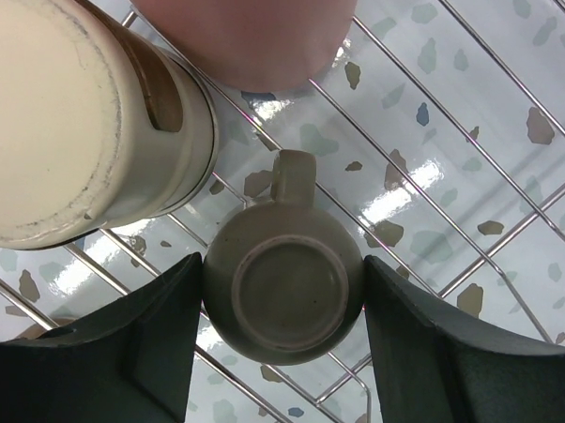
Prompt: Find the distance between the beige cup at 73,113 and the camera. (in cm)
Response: ~9 cm

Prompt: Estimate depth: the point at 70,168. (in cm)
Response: ~9 cm

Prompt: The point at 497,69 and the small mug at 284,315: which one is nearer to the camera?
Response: The small mug at 284,315

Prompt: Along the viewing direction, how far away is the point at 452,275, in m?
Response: ~0.20 m

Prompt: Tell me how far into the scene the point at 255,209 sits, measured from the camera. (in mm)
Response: ~124 mm

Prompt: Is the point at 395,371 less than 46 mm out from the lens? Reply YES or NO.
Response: NO

